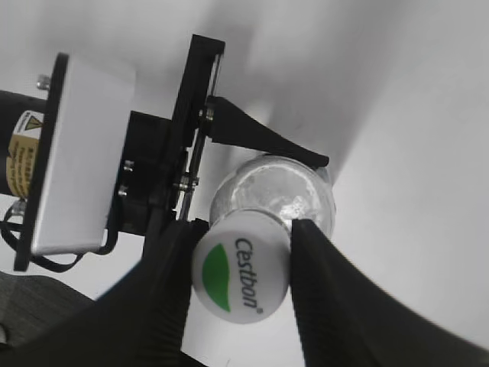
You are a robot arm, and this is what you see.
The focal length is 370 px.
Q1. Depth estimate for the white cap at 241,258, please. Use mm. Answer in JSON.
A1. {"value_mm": 112}

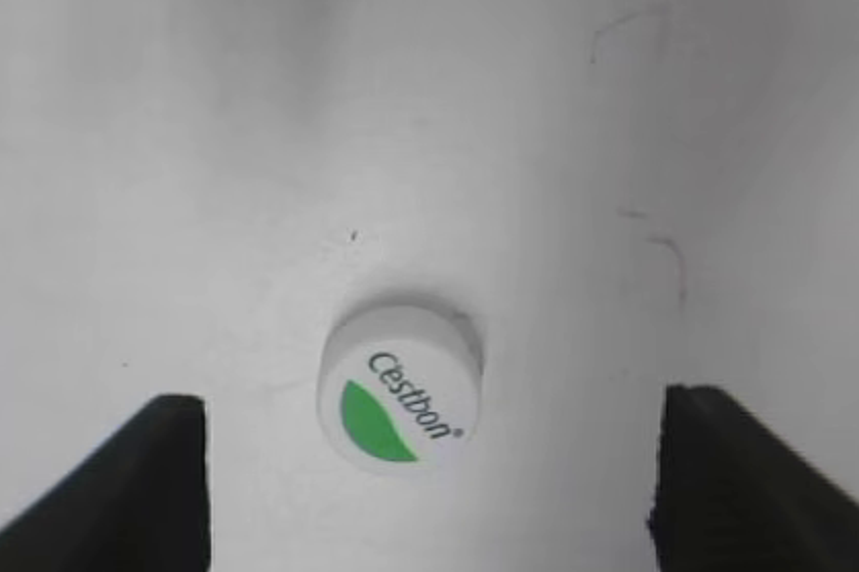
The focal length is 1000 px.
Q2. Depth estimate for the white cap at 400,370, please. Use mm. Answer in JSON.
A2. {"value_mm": 179}

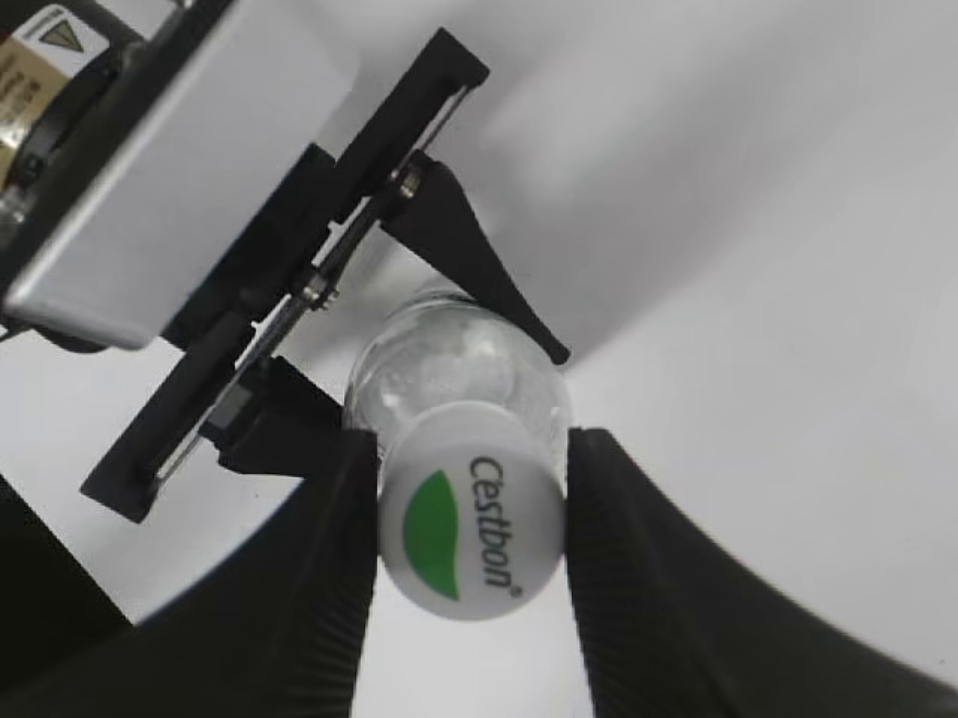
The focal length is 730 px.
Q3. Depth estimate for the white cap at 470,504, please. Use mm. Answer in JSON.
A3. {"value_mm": 115}

